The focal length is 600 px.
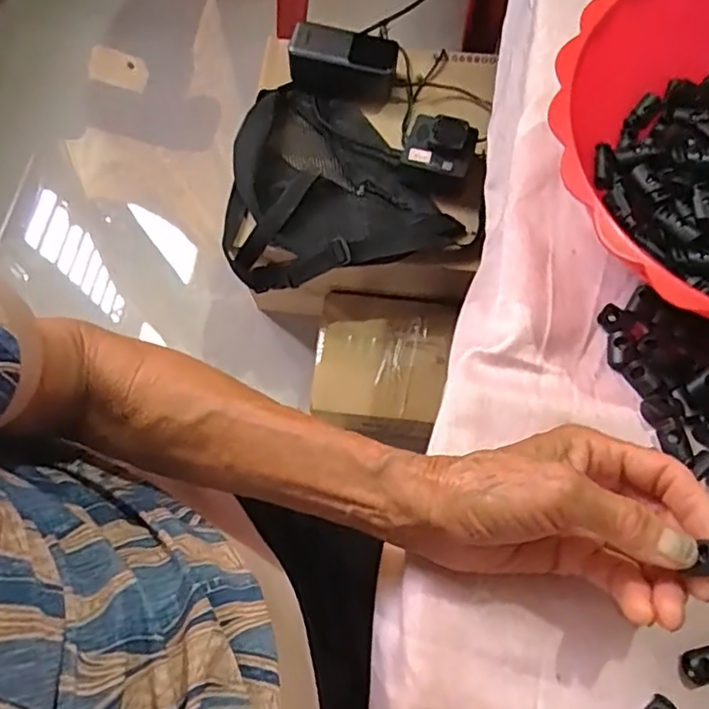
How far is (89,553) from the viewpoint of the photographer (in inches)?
10.50

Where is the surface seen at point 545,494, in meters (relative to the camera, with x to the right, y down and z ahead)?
(0.079, 0.058, 0.246)

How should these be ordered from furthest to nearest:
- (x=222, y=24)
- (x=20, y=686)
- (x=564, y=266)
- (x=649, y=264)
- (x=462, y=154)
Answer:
(x=222, y=24) > (x=462, y=154) > (x=564, y=266) > (x=649, y=264) > (x=20, y=686)

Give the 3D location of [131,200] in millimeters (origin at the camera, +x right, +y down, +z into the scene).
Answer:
(-984, -677, 2698)

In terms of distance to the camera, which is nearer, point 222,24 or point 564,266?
point 564,266

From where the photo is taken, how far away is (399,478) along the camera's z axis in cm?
27.9

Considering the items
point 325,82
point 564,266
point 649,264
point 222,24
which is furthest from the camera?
point 222,24

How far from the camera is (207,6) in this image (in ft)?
4.242

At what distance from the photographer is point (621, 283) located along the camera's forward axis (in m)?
0.362

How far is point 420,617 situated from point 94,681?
5.87 inches

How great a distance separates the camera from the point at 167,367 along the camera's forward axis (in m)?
0.337

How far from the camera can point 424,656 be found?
29.0 cm

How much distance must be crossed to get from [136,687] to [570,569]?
0.202 metres

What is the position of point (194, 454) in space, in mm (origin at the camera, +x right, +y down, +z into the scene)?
(-88, 54, 329)

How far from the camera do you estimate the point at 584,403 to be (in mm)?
335

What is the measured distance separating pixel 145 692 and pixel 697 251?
0.358 meters

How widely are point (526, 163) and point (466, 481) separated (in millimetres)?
240

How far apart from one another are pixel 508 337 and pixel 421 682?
0.622ft

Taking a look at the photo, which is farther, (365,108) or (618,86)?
(365,108)

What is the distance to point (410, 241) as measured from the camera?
70.9 centimetres

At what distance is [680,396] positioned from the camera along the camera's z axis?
1.081 ft

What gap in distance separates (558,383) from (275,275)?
0.470 m

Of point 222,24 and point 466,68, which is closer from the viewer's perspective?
point 466,68
